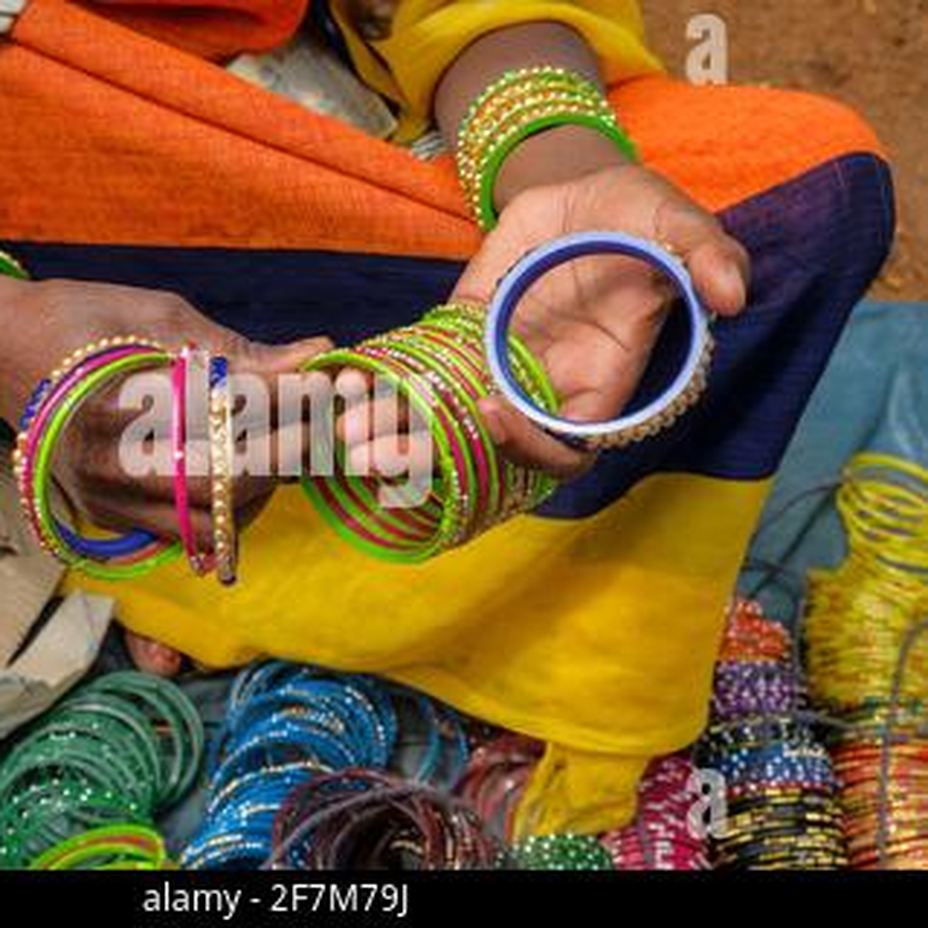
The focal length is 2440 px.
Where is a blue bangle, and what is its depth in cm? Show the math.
Location: (630, 419)
Opposite edges: (506, 276), (691, 404)
Apparent span = √((691 - 506)² + (404 - 276)²) = 225 px
Physical span ≈ 6.8 cm
Depth = focal length × physical span / apparent span = 2440 × 6.8 / 225 = 73.7 cm
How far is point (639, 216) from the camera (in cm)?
78.7
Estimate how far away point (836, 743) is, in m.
1.057
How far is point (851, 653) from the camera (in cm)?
106.0
